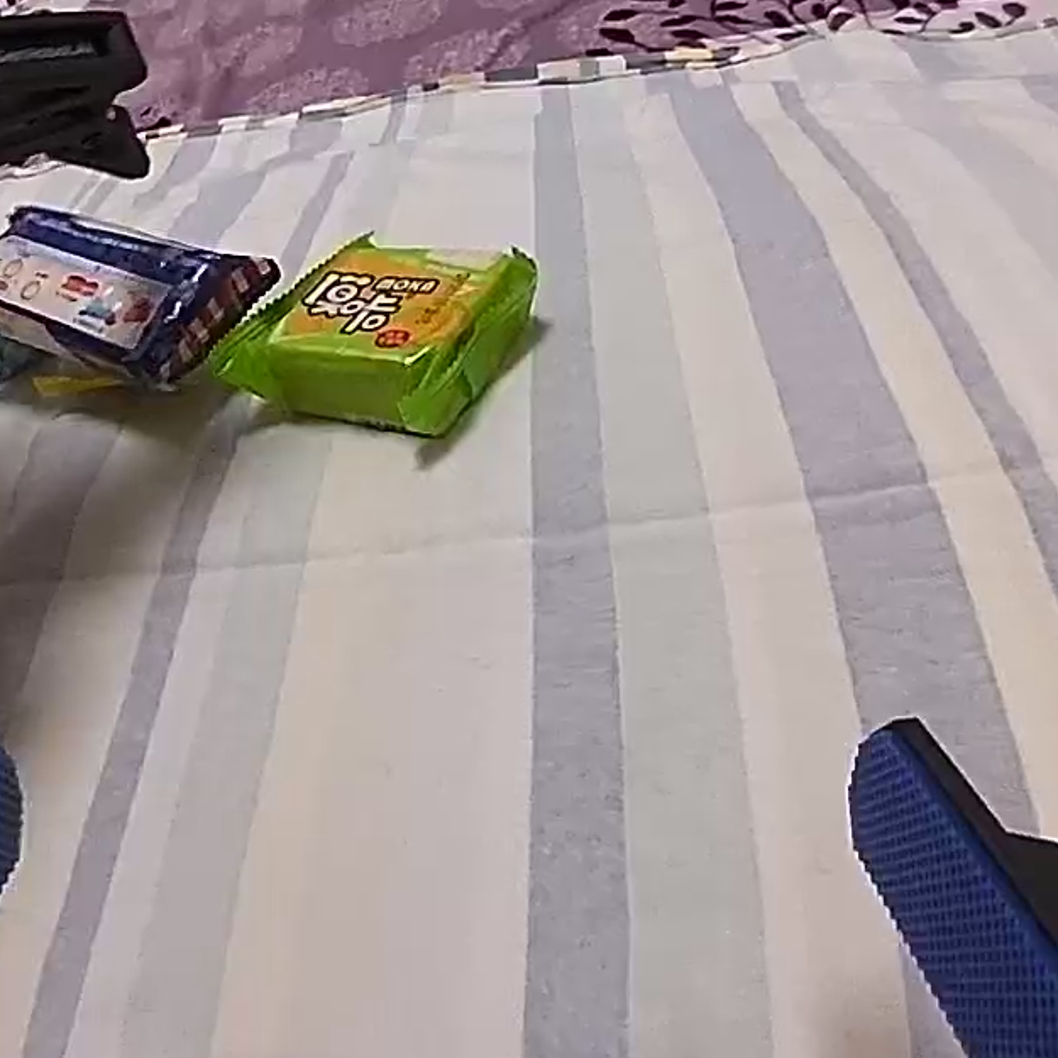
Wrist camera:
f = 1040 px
- Quick one: the green packet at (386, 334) narrower than 2 inches? (Y/N)
= N
- In terms of the image's left and right, which way does the green packet go to reach the blue biscuit pack?
= left
